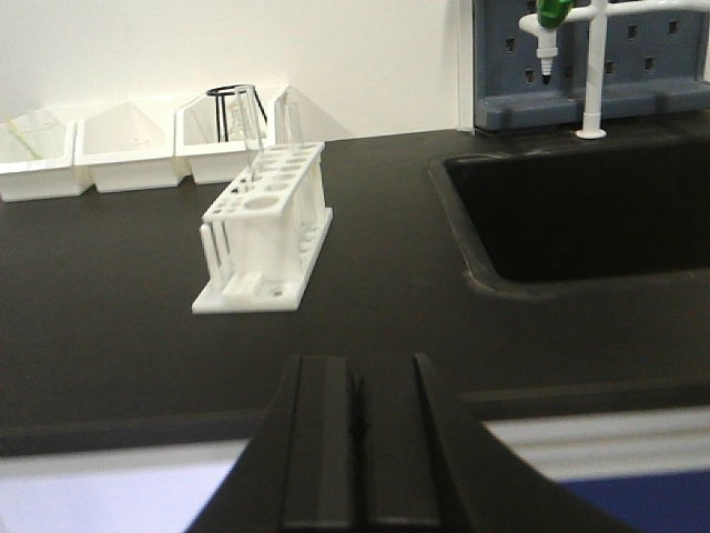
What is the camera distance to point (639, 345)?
1.304 feet

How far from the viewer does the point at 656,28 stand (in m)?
0.943

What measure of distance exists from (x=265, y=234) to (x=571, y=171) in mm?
555

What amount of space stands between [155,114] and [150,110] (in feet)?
0.041

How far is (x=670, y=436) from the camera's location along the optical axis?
39.0 centimetres

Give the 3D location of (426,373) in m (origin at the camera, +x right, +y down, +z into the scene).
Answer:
(0.014, 0.025, 0.110)

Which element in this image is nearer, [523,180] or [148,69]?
[523,180]

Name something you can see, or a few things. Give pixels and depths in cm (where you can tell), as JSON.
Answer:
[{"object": "black sink", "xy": [577, 212], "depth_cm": 87.2}, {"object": "tubes", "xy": [253, 124]}]

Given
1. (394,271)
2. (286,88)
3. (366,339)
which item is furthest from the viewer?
(286,88)

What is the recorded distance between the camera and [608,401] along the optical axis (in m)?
0.366

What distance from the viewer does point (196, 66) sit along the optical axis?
3.292 ft

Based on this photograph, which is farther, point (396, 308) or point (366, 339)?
point (396, 308)

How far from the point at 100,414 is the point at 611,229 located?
781 mm

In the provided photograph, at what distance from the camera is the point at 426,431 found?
0.308ft

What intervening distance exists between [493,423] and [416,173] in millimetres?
496

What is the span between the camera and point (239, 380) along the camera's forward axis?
1.343 feet

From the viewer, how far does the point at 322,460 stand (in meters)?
0.085

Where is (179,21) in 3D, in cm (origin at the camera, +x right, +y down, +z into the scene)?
(-30.9, -39.9, 97.4)
